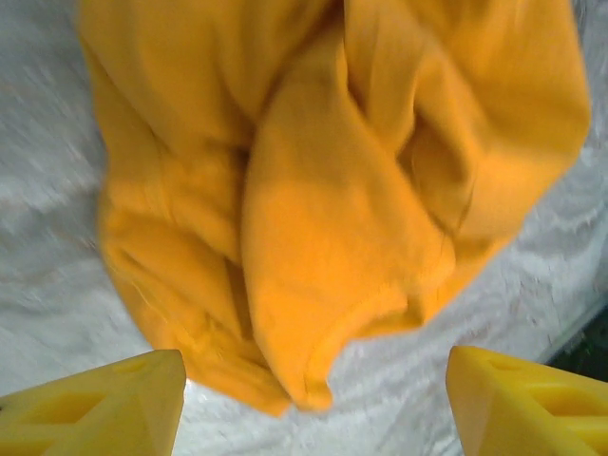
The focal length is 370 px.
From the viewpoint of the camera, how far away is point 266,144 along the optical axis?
15.3 centimetres

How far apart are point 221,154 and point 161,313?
87 mm

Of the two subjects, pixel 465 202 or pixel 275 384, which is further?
pixel 275 384

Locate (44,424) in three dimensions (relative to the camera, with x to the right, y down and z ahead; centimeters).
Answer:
(-4.3, 3.2, 6.0)

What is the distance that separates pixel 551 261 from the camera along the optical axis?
0.399 m

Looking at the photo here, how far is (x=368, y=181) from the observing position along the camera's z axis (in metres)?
0.151

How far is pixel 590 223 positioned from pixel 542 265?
10.7 centimetres

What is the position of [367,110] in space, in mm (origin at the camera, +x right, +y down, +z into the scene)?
(22, -44, 139)

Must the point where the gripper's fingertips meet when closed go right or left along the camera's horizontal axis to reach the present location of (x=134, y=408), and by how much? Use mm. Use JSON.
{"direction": "left", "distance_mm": 34}

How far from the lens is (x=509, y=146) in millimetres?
152

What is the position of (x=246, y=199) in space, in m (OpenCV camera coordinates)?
(-0.027, -0.013, 0.164)

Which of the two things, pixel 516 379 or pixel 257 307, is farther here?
pixel 257 307

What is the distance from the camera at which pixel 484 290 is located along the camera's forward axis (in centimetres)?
34.2

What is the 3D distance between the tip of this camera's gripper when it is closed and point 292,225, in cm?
8.0

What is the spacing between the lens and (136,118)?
0.163 metres

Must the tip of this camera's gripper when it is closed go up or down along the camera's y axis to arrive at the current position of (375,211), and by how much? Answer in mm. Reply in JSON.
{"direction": "up", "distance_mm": 42}

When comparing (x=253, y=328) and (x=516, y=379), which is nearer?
(x=516, y=379)

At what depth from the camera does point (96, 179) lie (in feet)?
0.585

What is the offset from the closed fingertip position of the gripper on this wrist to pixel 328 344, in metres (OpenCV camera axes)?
(0.010, 0.030, 0.118)

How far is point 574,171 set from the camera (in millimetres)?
409

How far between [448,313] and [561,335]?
0.206 m

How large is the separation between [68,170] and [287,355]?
0.138 m

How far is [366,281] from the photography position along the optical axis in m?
0.191

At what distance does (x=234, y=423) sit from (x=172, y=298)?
95mm

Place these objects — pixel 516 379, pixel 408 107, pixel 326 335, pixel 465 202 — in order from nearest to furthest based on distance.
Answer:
1. pixel 516 379
2. pixel 408 107
3. pixel 465 202
4. pixel 326 335

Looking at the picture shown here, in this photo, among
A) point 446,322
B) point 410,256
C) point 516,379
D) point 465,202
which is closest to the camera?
point 516,379

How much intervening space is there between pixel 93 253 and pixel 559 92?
22.1 centimetres
